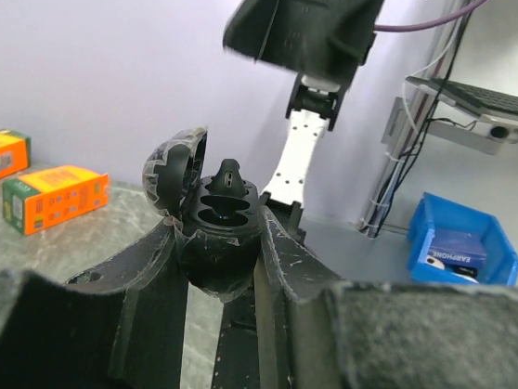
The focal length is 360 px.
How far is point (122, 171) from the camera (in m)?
0.849
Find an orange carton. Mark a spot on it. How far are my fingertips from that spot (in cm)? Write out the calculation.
Where the fingertips would meet: at (225, 211), depth: about 14.9 cm
Orange carton: at (42, 199), depth: about 57.1 cm
Forward = object depth - fingertip depth = 57.1 - 14.9 = 42.2 cm
Right of the fingertips: about -30.7 cm
Down from the fingertips: about 3.1 cm
Total distance = sqrt(forward^2 + right^2 + down^2) = sqrt(42.2^2 + (-30.7)^2 + 3.1^2) = 52.3 cm
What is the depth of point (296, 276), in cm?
7.9
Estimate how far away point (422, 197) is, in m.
0.850
